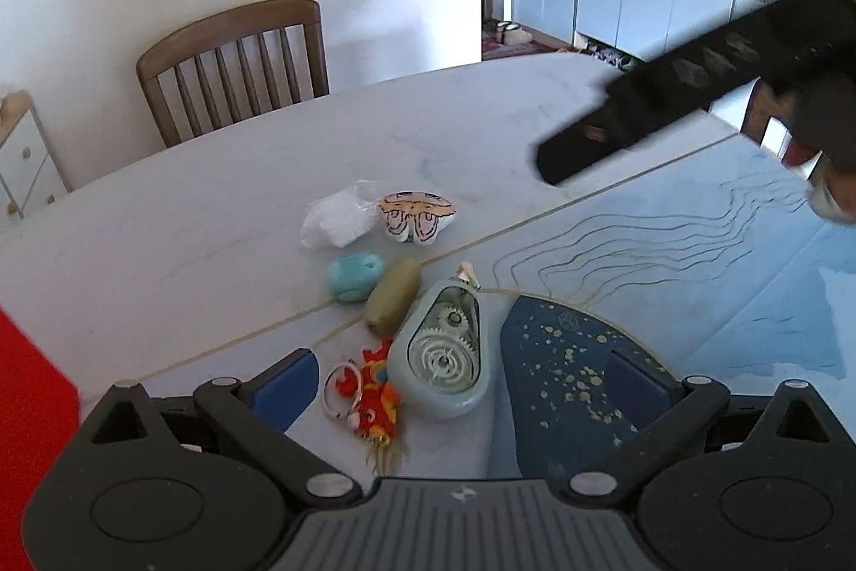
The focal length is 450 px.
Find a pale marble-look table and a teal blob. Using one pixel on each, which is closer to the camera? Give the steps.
Pale marble-look table: pixel (239, 218), depth ≈ 33.2 cm
Teal blob: pixel (355, 275), depth ≈ 26.1 cm
Depths: 26.1 < 33.2
Closer: teal blob
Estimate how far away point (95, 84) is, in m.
0.762
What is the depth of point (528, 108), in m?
0.454
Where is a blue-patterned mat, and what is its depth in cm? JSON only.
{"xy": [738, 278], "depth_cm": 27.9}
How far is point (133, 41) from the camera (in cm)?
76.9
